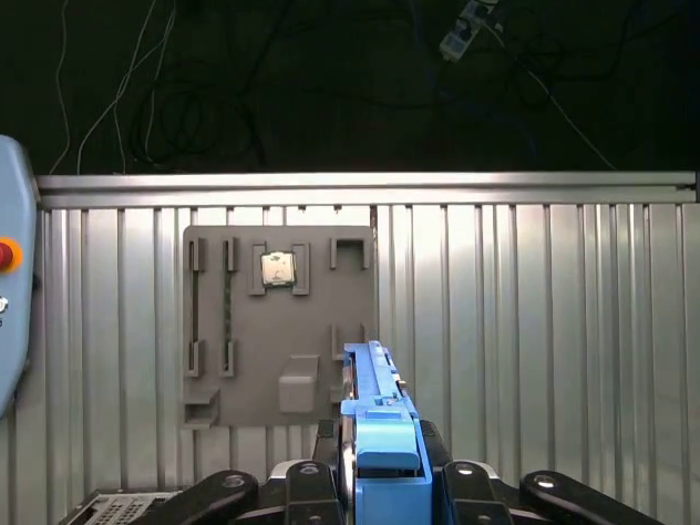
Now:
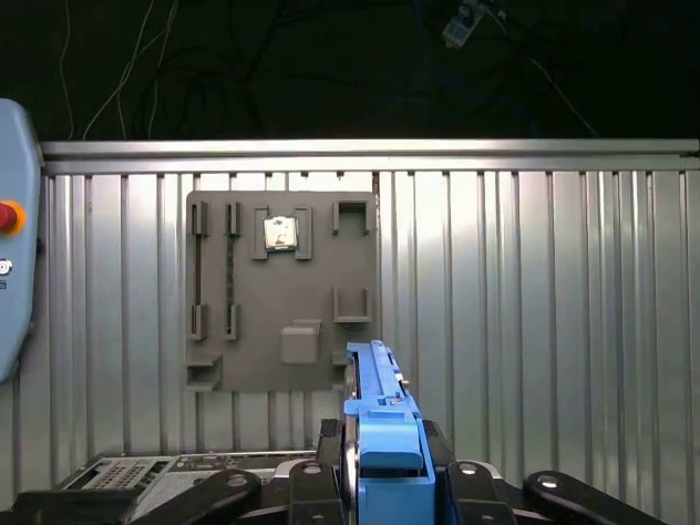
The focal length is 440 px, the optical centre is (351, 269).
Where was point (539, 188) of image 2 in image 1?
[537, 220]
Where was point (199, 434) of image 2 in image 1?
[197, 471]
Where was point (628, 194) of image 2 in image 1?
[625, 224]
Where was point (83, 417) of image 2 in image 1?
[80, 453]
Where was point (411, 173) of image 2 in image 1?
[409, 206]
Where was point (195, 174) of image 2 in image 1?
[192, 208]
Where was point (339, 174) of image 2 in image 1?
[337, 208]
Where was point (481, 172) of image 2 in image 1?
[478, 205]
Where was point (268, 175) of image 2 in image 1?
[266, 209]
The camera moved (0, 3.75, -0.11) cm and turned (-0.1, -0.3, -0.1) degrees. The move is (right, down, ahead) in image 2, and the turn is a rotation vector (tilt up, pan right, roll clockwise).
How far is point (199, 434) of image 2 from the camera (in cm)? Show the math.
In image 1: (197, 471)
Lens distortion: small
With the camera's turn undone = (197, 471) rotated by (0.1, 0.3, 0.1) degrees = (199, 469)
Shift in y = 469 − 434 = 35 px
Pixels from centre = 469 − 269 = 200 px
Depth = (focal length × move down − pixels from centre × move ahead) / shift = (440 × 3.75 − 200 × (-0.11)) / 35 = (1650 − (-22)) / 35 = 1672 / 35 = 47.8 cm
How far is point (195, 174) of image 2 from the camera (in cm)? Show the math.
In image 1: (192, 208)
Lens distortion: small
With the camera's turn undone = (192, 208) rotated by (0.1, 0.3, 0.1) degrees = (195, 207)
Shift in y = 207 − 174 = 33 px
Pixels from centre = 207 − 269 = -62 px
Depth = (focal length × move down − pixels from centre × move ahead) / shift = (440 × 3.75 − (-62) × (-0.11)) / 33 = (1650 − 6.82) / 33 = 1643.18 / 33 = 49.8 cm
